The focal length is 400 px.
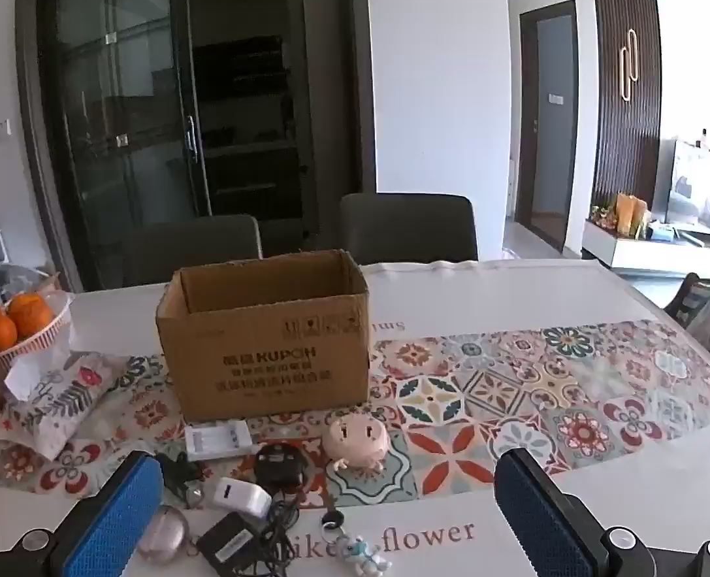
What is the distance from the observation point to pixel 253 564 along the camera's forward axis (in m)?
0.277

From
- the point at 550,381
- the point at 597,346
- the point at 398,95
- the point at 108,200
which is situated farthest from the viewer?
the point at 108,200

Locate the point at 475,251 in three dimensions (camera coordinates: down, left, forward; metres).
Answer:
(-0.102, -0.321, 1.038)

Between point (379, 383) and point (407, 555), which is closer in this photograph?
point (407, 555)

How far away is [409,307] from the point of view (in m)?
0.708

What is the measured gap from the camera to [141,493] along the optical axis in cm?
8.5

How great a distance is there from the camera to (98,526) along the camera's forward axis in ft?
0.207

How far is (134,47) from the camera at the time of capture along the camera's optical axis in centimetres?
133.2

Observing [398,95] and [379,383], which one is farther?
[398,95]

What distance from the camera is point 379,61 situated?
1.403 meters

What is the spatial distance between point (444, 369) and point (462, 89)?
4.479ft

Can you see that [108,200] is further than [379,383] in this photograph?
Yes

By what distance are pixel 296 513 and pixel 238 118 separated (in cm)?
175.2

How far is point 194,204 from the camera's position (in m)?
1.665

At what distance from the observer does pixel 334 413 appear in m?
0.472

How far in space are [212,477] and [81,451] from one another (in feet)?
0.637

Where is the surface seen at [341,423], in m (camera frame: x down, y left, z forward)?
(0.143, 0.013, 0.412)

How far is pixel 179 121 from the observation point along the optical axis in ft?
4.958

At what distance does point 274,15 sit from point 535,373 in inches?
69.13

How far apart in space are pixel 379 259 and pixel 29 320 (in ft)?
2.680

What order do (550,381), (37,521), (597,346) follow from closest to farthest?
1. (37,521)
2. (550,381)
3. (597,346)

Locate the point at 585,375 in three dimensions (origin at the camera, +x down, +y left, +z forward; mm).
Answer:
(118, -346, 520)

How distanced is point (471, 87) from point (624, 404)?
1429mm
